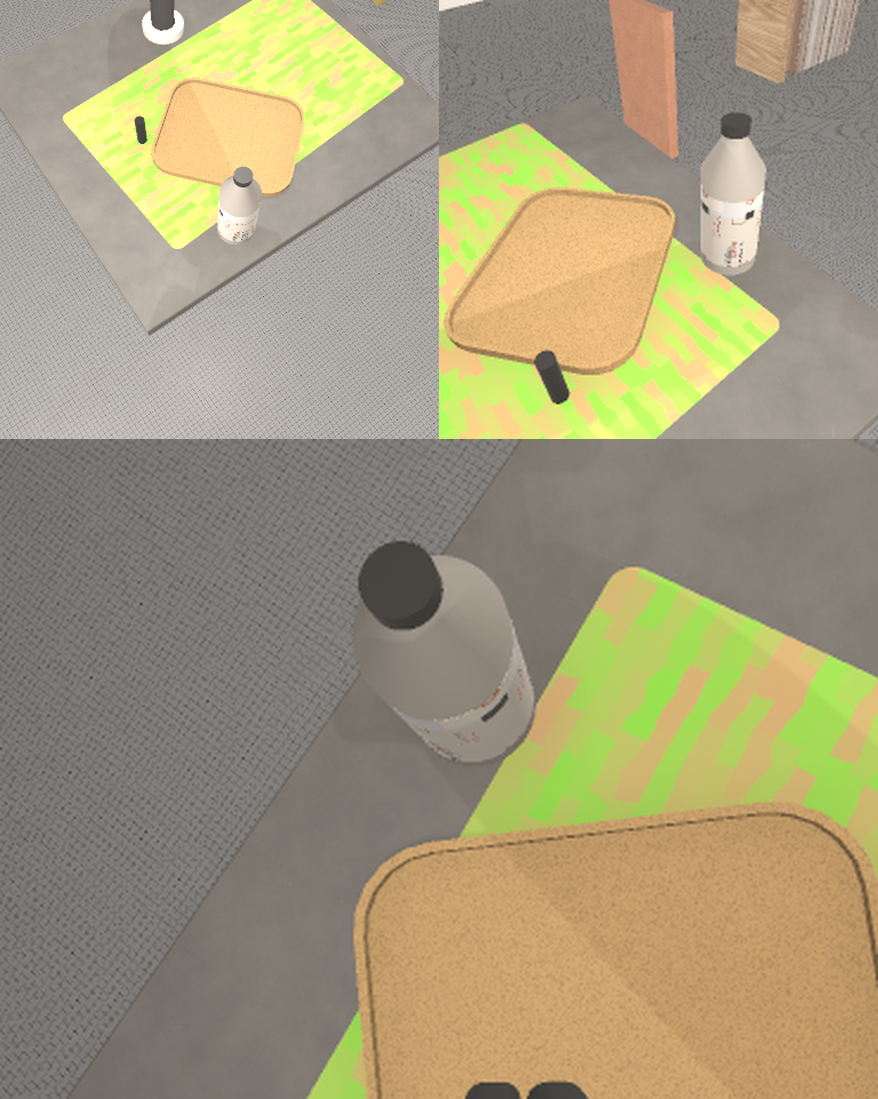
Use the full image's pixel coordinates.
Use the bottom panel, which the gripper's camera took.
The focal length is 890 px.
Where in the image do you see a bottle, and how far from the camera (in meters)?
(442,654), 0.363 meters

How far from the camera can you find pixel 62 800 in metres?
1.53

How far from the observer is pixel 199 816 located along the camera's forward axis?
147.2 cm

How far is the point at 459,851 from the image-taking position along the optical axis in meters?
0.51

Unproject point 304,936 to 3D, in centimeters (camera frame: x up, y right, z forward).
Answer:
(-9.9, -8.0, 51.7)

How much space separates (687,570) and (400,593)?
0.24m

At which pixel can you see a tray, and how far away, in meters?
(658, 1016), 0.469 meters

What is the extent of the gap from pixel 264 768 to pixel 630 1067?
1.08 meters

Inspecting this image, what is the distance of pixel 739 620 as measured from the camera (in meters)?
0.50

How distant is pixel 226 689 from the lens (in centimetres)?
150.4

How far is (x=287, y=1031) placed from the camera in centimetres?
50.9

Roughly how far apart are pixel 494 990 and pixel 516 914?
0.04 m

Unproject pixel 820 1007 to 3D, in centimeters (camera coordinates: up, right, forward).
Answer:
(-12.3, 19.6, 45.5)

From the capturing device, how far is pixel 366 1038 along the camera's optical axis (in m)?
0.49

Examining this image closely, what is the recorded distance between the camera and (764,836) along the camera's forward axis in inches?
18.72
